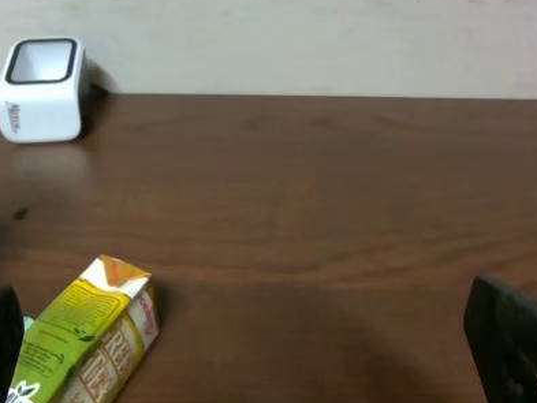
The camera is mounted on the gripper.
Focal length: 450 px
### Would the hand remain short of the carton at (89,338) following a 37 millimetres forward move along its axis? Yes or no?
yes

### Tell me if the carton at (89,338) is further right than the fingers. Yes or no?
no

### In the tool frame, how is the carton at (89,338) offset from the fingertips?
70 millimetres left, then 95 millimetres down, then 85 millimetres forward

